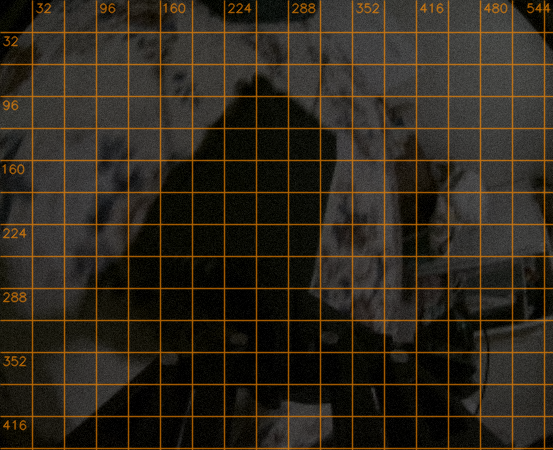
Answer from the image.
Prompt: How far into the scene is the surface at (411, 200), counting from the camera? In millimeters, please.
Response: ~1856 millimetres

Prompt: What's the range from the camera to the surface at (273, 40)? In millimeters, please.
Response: ~485 millimetres

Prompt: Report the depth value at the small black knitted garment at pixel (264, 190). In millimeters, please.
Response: ~301 millimetres

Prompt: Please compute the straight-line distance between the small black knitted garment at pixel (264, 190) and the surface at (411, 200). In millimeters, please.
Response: ~2031 millimetres

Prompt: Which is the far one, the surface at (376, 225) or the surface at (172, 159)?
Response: the surface at (376, 225)

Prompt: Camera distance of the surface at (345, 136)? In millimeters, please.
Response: ~598 millimetres

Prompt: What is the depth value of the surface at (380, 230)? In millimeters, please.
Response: ~598 millimetres

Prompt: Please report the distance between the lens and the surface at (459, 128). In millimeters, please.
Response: ~1390 millimetres

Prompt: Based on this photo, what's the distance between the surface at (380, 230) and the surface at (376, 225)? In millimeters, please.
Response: ~22 millimetres

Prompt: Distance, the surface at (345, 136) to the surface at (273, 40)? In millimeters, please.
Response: ~359 millimetres

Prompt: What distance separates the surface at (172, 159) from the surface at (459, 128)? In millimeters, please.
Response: ~2258 millimetres

